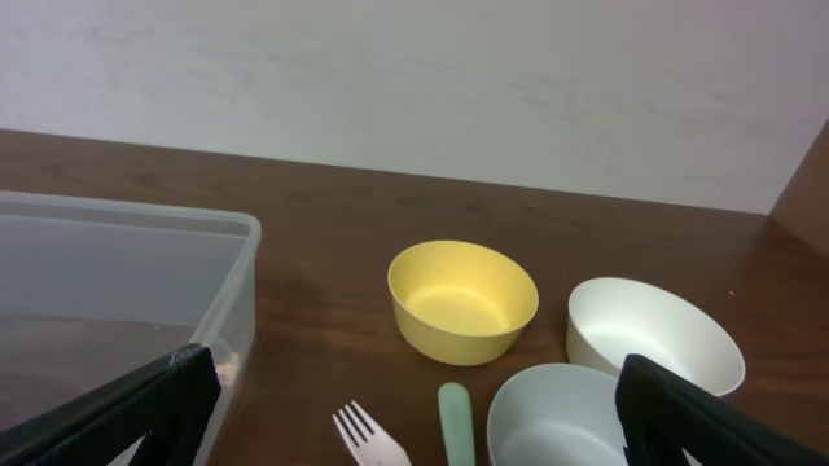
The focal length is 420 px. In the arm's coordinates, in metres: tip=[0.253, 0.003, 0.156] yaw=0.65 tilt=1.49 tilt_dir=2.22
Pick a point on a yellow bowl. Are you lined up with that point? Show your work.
Yellow bowl: at (464, 293)
Going straight down, the gripper lands: below the image
Error right in the image ≈ 0.058 m
Error up in the image ≈ 0.248 m
Image right, in the arm's axes = (cos(yaw), sin(yaw)) = (cos(0.65), sin(0.65)) = (0.796, 0.605)
Image up, in the arm's axes = (-sin(yaw), cos(yaw)) = (-0.605, 0.796)
Move = error right × image right + error up × image up = 0.058 × (0.796, 0.605) + 0.248 × (-0.605, 0.796) = (-0.104, 0.232) m
New position = tip + move = (0.253, 0.003) + (-0.104, 0.232) = (0.149, 0.235) m
Length of the move = √((-0.104)² + 0.232²) = 0.254 m
Lined up (within 0.02 m)? 0.254 ≥ 0.02, so no
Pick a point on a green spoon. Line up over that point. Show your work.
Green spoon: at (454, 395)
Going straight down, the gripper lands: below the image
Error right in the image ≈ 0.038 m
Error up in the image ≈ 0.133 m
Image right, in the arm's axes = (cos(yaw), sin(yaw)) = (cos(0.65), sin(0.65)) = (0.796, 0.605)
Image up, in the arm's axes = (-sin(yaw), cos(yaw)) = (-0.605, 0.796)
Move = error right × image right + error up × image up = 0.038 × (0.796, 0.605) + 0.133 × (-0.605, 0.796) = (-0.050, 0.129) m
New position = tip + move = (0.253, 0.003) + (-0.050, 0.129) = (0.203, 0.132) m
Length of the move = √((-0.050)² + 0.129²) = 0.138 m
Lined up already (within 0.02 m)? 0.138 ≥ 0.02, so no
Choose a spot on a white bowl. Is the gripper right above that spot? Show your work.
White bowl: at (631, 317)
Going straight down, the gripper lands: below the image
Error right in the image ≈ 0.200 m
Error up in the image ≈ 0.216 m
Image right, in the arm's axes = (cos(yaw), sin(yaw)) = (cos(0.65), sin(0.65)) = (0.796, 0.605)
Image up, in the arm's axes = (-sin(yaw), cos(yaw)) = (-0.605, 0.796)
Move = error right × image right + error up × image up = 0.200 × (0.796, 0.605) + 0.216 × (-0.605, 0.796) = (0.029, 0.293) m
New position = tip + move = (0.253, 0.003) + (0.029, 0.293) = (0.282, 0.296) m
Length of the move = √(0.029² + 0.293²) = 0.294 m
Lined up (within 0.02 m)? 0.294 ≥ 0.02, so no
